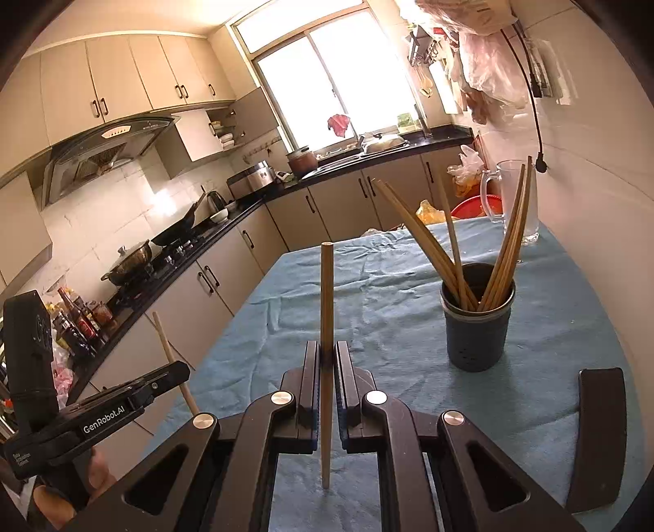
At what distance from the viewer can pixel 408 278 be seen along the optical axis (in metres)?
0.424

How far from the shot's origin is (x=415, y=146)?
1190mm

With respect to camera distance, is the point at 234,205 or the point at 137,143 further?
the point at 234,205

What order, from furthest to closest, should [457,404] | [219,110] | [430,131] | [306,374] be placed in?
1. [219,110]
2. [430,131]
3. [457,404]
4. [306,374]

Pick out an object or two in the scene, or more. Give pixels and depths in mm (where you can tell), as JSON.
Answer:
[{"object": "dark holder", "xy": [476, 332], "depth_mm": 202}, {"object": "glass pitcher", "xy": [507, 192]}]

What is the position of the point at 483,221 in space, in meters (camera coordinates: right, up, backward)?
(0.369, 0.140, -0.475)

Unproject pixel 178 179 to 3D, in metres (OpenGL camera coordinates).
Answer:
(-1.119, 0.804, -1.597)

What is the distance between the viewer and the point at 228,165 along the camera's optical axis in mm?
2105

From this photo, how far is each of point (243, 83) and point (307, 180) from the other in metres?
1.245

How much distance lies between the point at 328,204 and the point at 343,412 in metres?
1.593

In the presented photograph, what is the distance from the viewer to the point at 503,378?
8.32 inches

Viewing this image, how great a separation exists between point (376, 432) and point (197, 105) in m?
2.096

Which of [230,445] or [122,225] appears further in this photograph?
[122,225]

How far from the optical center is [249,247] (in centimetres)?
151.1

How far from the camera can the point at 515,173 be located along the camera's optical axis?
0.992 feet

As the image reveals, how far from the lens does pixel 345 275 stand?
0.518 metres

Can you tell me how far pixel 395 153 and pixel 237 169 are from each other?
1.554 metres

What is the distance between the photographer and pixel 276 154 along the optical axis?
6.458ft
